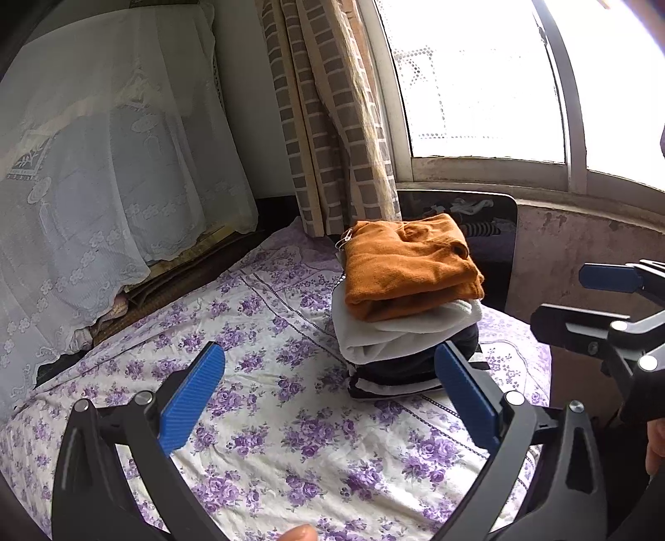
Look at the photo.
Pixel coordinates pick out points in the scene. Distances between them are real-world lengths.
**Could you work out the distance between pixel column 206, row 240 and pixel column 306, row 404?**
25.0 inches

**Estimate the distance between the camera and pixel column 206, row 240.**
30.0 inches

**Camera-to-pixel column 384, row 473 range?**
8.8 inches

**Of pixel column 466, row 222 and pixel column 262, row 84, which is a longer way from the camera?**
Pixel column 262, row 84

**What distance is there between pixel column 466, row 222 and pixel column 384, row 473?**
22.1 inches

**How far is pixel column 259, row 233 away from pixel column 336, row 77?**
23.7 inches

